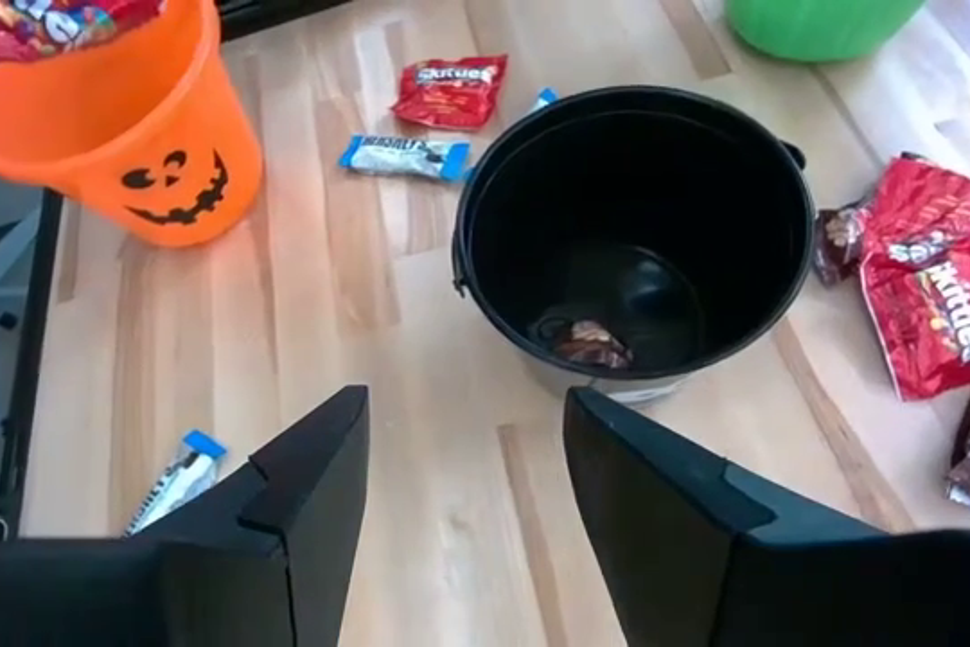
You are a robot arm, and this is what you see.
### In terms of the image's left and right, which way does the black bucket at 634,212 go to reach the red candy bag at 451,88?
Left

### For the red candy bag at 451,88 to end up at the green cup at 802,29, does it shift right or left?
Right

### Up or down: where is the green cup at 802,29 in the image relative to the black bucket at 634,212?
Up

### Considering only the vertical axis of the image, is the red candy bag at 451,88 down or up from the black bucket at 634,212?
Up

